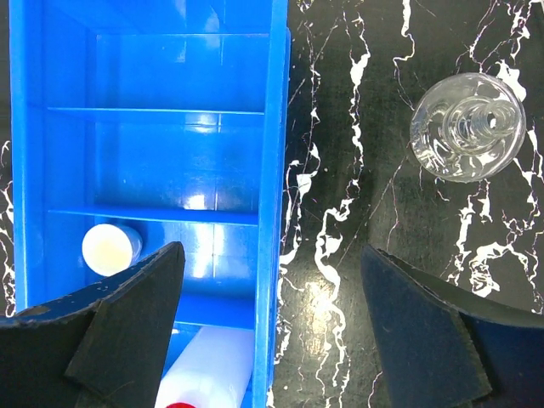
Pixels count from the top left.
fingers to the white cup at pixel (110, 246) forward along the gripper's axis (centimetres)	8
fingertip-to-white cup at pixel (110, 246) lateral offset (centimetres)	14 left
